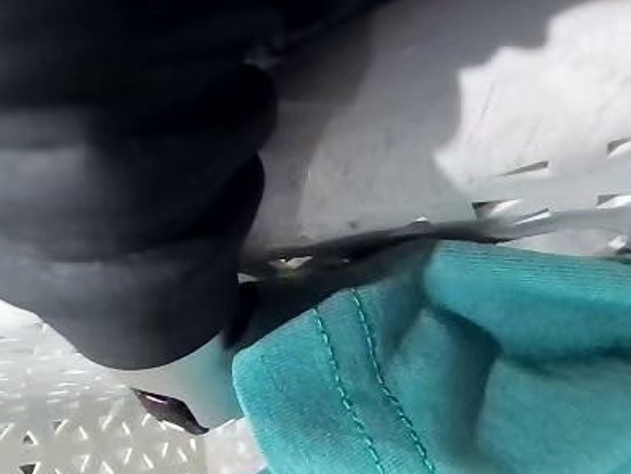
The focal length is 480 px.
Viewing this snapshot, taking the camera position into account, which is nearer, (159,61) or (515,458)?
(159,61)

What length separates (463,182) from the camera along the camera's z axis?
7.0cm

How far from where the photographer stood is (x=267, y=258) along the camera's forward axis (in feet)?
0.296

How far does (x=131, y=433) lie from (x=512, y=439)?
22.1cm

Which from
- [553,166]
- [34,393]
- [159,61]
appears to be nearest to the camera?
[159,61]

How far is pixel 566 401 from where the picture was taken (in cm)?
7.5

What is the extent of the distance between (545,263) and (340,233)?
0.037m

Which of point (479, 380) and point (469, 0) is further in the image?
point (479, 380)

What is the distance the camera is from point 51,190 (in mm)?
48

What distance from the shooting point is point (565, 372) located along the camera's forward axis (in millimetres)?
79

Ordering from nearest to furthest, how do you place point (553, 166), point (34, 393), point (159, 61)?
point (159, 61)
point (553, 166)
point (34, 393)

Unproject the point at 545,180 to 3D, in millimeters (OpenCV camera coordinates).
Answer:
(35, -9, 70)

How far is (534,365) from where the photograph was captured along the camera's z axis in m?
0.081

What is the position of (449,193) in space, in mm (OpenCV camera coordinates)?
(20, -7, 72)

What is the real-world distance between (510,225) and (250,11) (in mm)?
57

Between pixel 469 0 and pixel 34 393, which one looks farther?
pixel 34 393

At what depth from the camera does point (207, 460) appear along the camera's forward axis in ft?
0.874

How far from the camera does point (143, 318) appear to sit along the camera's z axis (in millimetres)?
66

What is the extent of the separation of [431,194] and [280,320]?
0.032m

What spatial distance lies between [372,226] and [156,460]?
222 mm

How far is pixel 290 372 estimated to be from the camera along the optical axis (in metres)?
0.075

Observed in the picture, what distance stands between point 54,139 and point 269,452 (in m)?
0.055

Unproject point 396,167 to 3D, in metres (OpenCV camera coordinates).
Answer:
(0.012, -0.010, 0.069)
